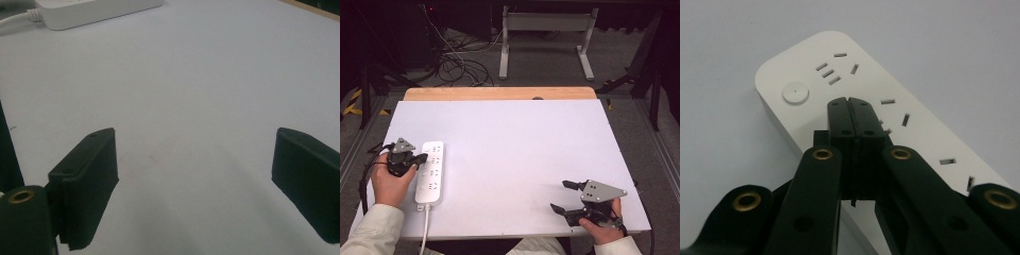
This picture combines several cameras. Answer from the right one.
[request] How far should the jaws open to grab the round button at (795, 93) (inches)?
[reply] 0.6in
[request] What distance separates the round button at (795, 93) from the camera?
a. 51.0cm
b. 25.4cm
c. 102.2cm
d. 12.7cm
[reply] d. 12.7cm
